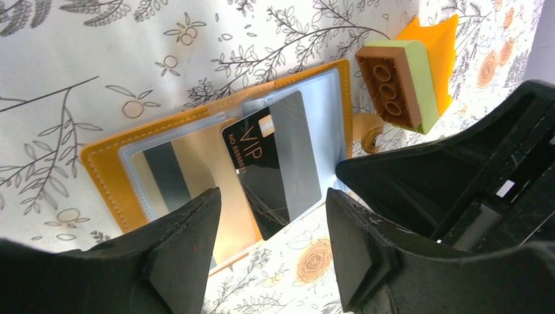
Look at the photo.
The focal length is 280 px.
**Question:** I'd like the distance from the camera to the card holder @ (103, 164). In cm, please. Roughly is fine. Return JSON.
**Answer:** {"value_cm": 13}

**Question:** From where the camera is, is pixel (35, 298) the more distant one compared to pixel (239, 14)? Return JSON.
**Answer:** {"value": false}

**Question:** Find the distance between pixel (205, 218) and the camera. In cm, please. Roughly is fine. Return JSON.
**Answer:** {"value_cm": 11}

